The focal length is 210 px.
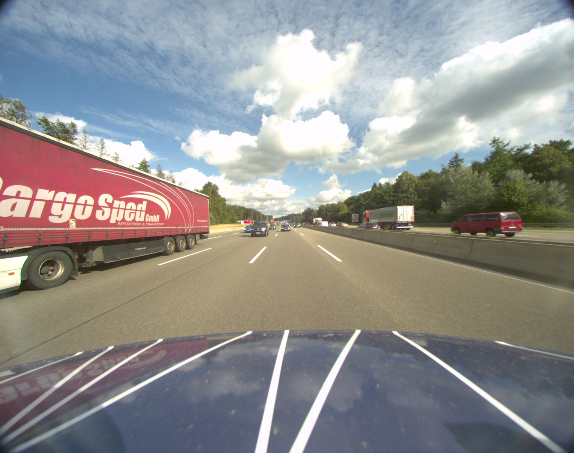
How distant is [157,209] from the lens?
10226mm

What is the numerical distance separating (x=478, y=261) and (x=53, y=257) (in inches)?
498

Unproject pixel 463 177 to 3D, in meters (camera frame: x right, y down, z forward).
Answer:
(32.79, -9.03, 38.95)

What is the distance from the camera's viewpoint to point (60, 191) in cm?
580

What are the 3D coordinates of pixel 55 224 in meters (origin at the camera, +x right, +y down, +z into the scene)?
(-6.22, -0.04, 5.65)

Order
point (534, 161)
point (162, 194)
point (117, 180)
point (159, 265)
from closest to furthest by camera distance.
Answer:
point (117, 180), point (159, 265), point (162, 194), point (534, 161)

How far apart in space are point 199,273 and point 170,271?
1407mm

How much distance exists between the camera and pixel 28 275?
5.08 meters

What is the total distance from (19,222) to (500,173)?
221 feet

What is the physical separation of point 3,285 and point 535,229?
84.2 feet

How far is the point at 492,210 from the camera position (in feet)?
117

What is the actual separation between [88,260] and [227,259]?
4915 mm

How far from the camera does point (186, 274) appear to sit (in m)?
7.32

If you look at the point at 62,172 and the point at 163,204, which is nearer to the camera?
the point at 62,172

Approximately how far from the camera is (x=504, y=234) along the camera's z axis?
1538cm

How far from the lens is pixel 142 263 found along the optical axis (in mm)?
9789

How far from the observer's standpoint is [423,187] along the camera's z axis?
6159cm

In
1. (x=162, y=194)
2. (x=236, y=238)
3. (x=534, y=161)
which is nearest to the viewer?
(x=162, y=194)

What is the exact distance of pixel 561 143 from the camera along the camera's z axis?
155 feet

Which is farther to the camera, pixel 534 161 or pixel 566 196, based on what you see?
pixel 534 161

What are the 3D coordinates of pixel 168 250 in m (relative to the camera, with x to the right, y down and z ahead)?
(-6.31, 1.27, 11.24)

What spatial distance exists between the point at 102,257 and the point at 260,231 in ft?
58.8

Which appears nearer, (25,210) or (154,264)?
(25,210)
